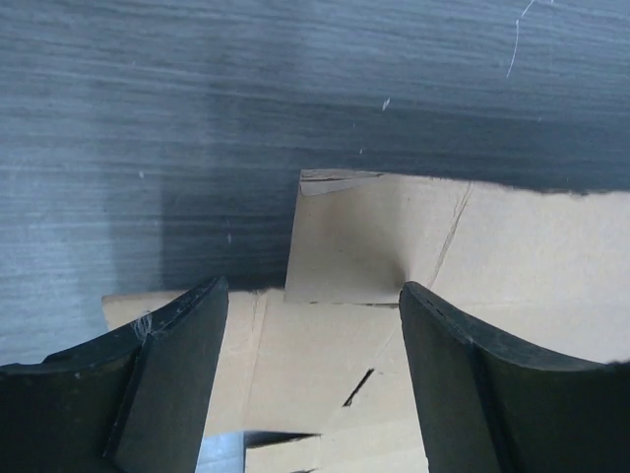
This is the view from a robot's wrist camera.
Comparing the surface at [113, 189] with the surface at [470, 397], the nearer to the camera is the surface at [470, 397].
The estimated depth of the surface at [368, 154] from the camera is 21.8cm.
Depth comparison of the surface at [163, 275] and the surface at [182, 66]: the farther is the surface at [163, 275].
